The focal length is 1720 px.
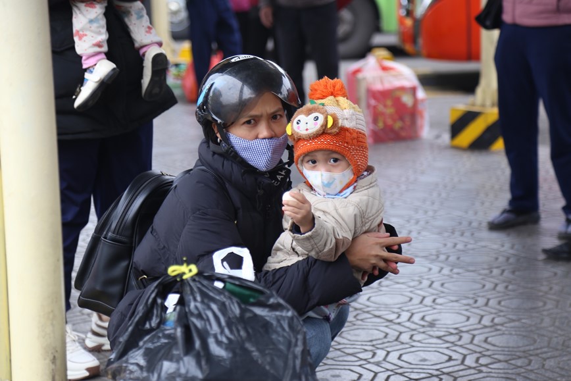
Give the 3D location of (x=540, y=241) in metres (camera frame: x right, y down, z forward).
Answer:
(1.40, 0.28, 9.44)

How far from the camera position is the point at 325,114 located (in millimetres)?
4500

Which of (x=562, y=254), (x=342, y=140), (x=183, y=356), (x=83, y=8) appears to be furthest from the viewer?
(x=562, y=254)

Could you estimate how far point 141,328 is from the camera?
3.83 m

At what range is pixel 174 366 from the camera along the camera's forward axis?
354 cm

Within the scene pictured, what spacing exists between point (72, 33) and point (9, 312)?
1754 mm

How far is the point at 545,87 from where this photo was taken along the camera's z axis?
30.0 feet

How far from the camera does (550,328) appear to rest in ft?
23.4

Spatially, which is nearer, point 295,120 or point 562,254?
point 295,120

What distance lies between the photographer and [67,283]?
6775 millimetres

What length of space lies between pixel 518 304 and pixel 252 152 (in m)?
3.19

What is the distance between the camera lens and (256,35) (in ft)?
55.6

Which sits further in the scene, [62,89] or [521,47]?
[521,47]

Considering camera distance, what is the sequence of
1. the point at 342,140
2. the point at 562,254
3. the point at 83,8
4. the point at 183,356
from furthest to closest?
1. the point at 562,254
2. the point at 83,8
3. the point at 342,140
4. the point at 183,356

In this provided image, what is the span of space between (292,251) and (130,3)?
6.72 feet

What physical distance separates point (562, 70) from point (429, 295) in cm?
178

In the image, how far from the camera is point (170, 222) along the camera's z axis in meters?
4.55

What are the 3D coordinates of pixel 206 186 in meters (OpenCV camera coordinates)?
(-0.21, -0.01, 4.56)

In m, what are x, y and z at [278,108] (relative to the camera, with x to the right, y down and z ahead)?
(-0.02, -0.23, 4.78)

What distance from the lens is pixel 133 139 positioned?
21.6 ft

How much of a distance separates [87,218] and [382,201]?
2091 mm

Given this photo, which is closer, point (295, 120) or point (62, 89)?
point (295, 120)

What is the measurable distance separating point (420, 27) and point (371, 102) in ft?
16.9
